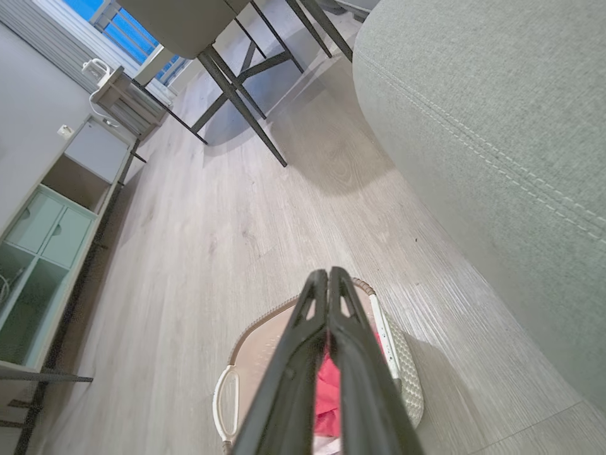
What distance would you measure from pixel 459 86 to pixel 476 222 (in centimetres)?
11.5

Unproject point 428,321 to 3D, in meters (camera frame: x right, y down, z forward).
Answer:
(0.207, 0.154, 0.497)

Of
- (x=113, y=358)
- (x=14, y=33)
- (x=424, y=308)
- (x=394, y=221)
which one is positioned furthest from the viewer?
(x=14, y=33)

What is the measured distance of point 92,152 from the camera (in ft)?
7.063

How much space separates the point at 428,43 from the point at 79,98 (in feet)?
11.794

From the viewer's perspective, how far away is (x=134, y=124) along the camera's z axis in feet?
9.718

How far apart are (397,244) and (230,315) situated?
0.498 m

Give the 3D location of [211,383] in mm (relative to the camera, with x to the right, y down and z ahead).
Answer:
(-221, 378, 766)

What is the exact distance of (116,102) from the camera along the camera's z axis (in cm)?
284.0

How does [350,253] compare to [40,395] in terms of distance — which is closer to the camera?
[350,253]

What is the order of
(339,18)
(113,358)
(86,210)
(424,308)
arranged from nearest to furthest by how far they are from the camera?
1. (424,308)
2. (113,358)
3. (339,18)
4. (86,210)

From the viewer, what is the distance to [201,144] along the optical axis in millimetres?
1882

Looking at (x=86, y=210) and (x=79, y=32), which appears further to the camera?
(x=79, y=32)

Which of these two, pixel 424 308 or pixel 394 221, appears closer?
pixel 424 308

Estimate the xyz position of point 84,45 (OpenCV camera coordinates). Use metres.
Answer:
(-1.988, -1.664, 2.879)

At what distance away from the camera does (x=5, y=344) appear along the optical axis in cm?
138.5

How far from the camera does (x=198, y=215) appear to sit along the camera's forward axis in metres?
1.356

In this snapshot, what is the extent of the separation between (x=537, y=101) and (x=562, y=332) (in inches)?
6.40

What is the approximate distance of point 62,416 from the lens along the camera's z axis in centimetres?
123.9

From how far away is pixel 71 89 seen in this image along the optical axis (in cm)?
291.4

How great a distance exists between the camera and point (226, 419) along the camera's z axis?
475 mm

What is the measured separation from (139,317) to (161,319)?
18.0 centimetres
